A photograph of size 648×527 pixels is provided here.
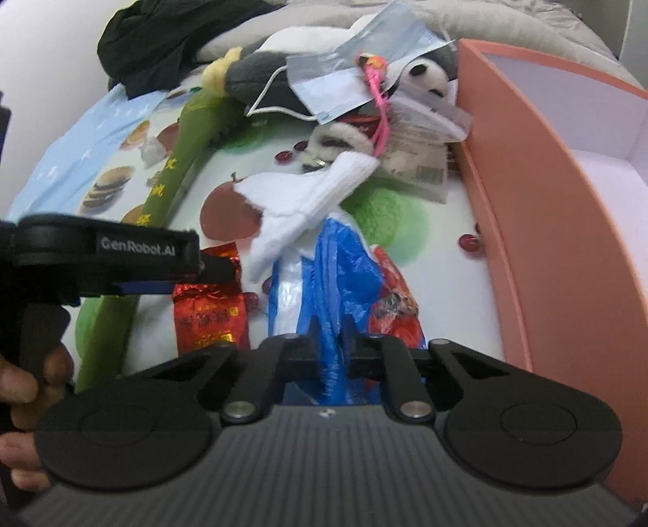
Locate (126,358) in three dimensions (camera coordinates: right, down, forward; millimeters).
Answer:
(-169, 90, 197)

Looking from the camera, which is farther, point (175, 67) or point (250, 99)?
point (175, 67)

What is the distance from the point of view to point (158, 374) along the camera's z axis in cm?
6.5

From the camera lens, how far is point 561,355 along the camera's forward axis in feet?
0.334

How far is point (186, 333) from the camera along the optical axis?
0.617ft

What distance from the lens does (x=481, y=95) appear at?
19.3cm

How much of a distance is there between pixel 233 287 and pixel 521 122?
8.55 inches

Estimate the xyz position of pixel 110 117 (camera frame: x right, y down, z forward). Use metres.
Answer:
(-0.513, -0.312, 0.517)

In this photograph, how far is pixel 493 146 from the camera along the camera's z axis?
184mm

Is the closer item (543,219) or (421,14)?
(543,219)

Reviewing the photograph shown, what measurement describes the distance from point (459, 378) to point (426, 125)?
0.731 feet

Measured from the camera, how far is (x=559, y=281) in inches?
4.34

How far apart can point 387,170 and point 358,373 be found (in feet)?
0.665

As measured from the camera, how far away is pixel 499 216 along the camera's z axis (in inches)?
7.32

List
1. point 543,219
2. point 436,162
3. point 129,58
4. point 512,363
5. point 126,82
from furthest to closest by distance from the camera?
point 126,82, point 129,58, point 436,162, point 512,363, point 543,219

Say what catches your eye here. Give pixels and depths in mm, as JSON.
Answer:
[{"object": "salmon cardboard box", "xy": [568, 243], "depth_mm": 104}, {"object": "blue plastic bag", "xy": [324, 280], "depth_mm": 149}]

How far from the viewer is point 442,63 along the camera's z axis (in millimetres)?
275

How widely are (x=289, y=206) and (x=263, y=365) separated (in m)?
0.130
